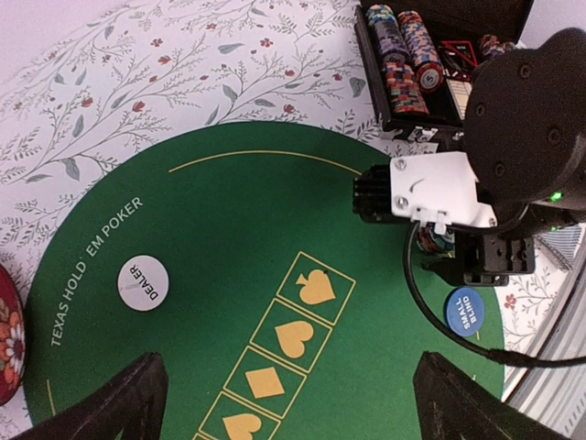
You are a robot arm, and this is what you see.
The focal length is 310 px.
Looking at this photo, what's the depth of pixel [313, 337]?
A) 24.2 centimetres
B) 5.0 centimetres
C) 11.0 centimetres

A

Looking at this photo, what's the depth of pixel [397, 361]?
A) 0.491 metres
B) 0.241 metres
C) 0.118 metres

B

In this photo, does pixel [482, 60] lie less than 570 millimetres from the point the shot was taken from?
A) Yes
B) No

A

